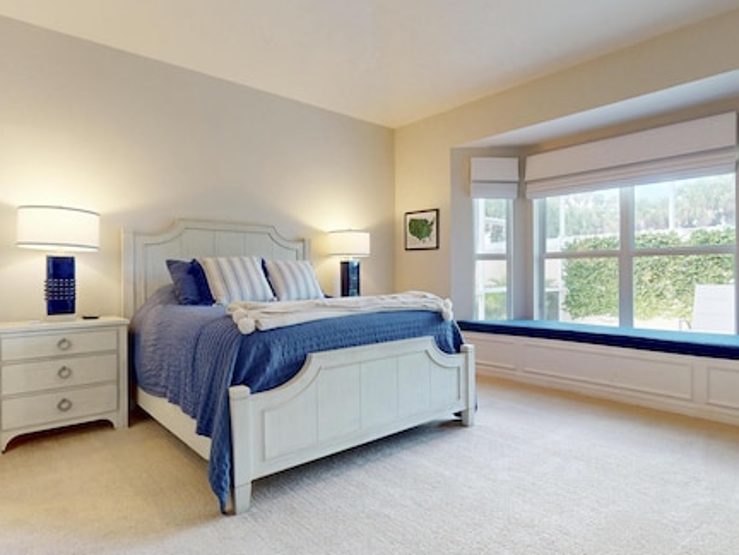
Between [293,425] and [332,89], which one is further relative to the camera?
[332,89]

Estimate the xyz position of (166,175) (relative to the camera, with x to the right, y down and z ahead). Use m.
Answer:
(-1.46, -0.75, 3.62)

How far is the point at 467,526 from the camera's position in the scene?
1.68 meters

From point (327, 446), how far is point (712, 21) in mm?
3348

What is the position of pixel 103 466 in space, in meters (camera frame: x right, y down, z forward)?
(-1.27, 0.92, 2.45)

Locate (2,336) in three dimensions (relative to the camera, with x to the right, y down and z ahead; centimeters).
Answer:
(-187, 30, 267)

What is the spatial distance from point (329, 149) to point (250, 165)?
2.68 ft

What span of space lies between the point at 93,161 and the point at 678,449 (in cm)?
398

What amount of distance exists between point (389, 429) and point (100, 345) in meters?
1.79

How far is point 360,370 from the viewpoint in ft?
7.61

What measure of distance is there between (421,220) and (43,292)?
302 cm

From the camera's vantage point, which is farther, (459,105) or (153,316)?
(459,105)

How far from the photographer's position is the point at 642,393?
300 centimetres

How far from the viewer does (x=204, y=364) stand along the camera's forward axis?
2.16 m

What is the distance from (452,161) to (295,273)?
192 centimetres

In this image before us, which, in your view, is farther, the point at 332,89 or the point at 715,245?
the point at 332,89

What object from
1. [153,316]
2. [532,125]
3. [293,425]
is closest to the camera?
[293,425]

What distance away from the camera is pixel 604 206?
3846 millimetres

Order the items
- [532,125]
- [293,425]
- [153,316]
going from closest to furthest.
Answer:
[293,425] → [153,316] → [532,125]

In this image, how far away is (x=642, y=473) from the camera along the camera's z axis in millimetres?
1995

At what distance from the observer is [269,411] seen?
2.03 m

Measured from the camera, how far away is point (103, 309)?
338 centimetres

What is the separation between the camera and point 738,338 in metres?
2.85
